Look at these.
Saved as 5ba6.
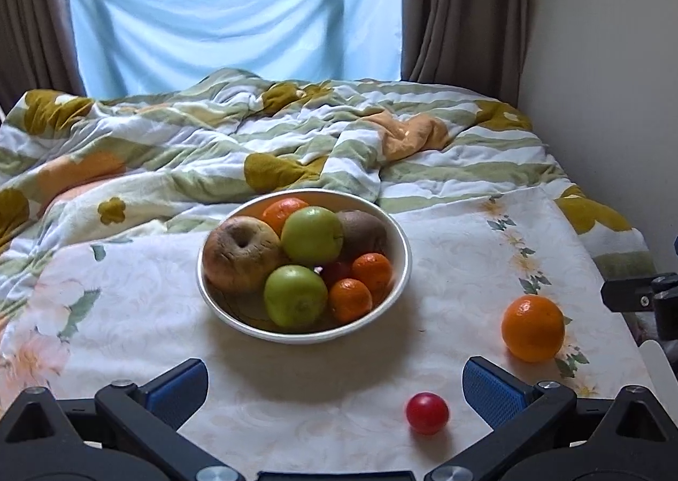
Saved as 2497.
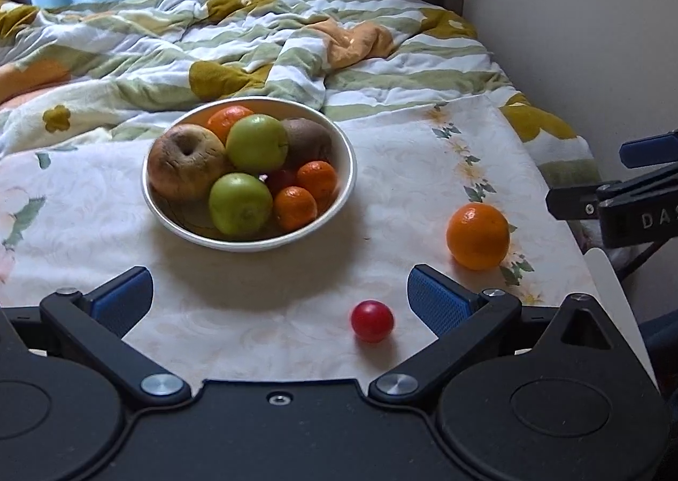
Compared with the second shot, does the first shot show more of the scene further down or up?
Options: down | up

up

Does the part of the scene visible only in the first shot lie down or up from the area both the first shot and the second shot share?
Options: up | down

up

